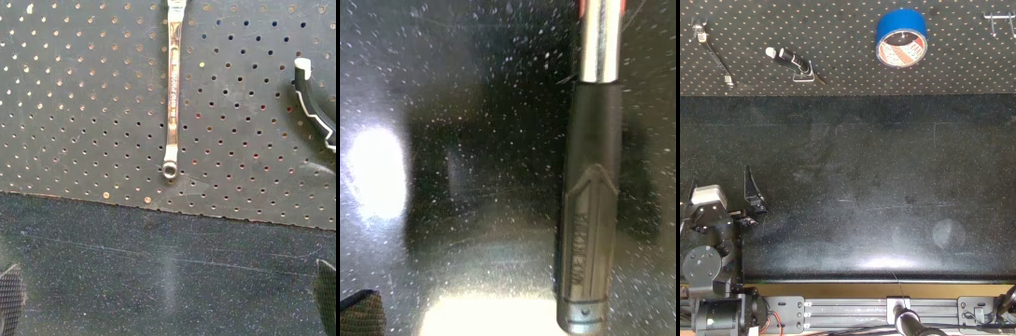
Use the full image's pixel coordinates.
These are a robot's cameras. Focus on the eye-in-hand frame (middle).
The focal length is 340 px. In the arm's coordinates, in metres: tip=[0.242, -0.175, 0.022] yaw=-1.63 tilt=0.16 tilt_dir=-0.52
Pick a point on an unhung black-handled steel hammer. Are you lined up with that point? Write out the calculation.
Unhung black-handled steel hammer: at (588, 208)
Spot straight below the gripper: (541, 266)
Gap right in the picture ~ 0.012 m
Gap up in the picture ~ 0.025 m
Picture right, in the arm's axes = (cos(yaw), sin(yaw)) = (cos(-1.63), sin(-1.63)) = (-0.059, -0.998)
Picture up, in the arm's axes = (-sin(yaw), cos(yaw)) = (0.998, -0.059)
Move = gap right * picture right + gap up * picture up = 0.012 * (-0.059, -0.998) + 0.025 * (0.998, -0.059) = (0.024, -0.013) m
Target = tip + move = (0.242, -0.175) + (0.024, -0.013) = (0.266, -0.188) m
Length of the move = sqrt(0.024**2 + (-0.013)**2) = 0.027 m
Lined up (within 0.02 m)? 0.027 >= 0.02, so no
